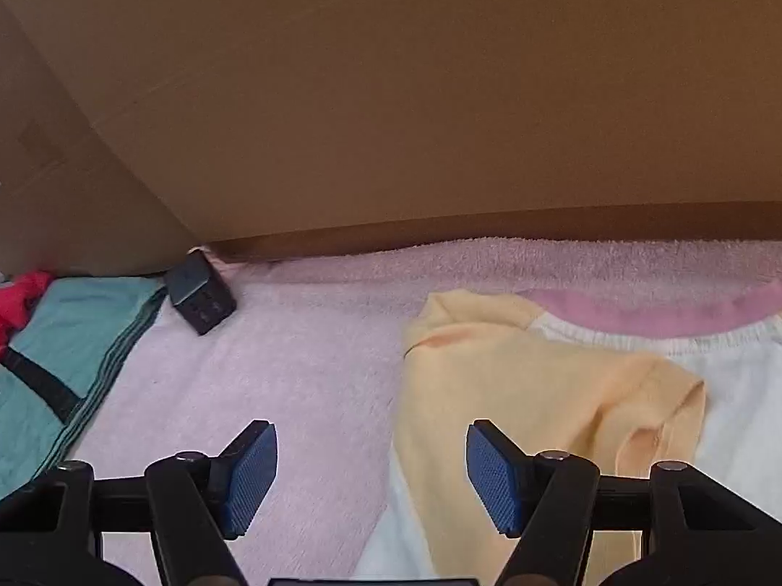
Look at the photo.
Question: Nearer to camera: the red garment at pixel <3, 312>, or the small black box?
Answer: small black box

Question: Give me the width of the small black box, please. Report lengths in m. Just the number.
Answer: 0.043

